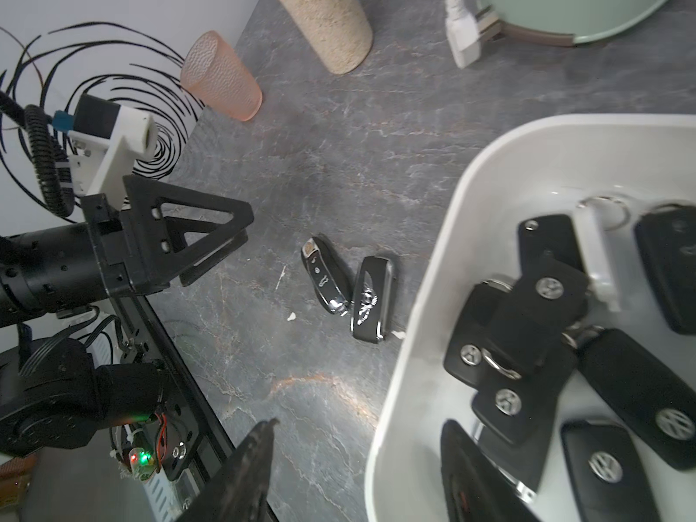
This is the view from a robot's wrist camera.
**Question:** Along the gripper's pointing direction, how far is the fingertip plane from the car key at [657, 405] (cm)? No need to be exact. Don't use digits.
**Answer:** Four centimetres.

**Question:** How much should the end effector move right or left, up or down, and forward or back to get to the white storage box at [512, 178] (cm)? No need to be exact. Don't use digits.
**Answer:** Right ten centimetres, up five centimetres, forward thirteen centimetres.

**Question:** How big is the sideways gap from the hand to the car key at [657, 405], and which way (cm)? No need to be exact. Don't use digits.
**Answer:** Right fifteen centimetres.

